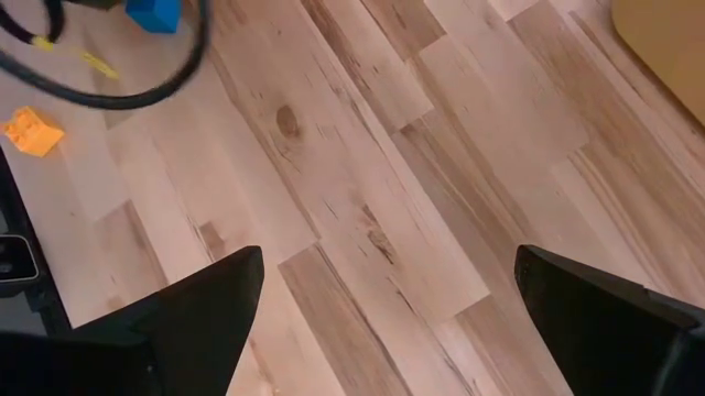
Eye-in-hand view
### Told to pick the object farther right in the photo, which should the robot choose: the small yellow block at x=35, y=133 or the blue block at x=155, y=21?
The blue block.

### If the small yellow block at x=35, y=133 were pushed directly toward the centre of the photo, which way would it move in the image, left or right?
Right.

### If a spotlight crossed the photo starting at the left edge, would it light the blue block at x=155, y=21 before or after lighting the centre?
Before.

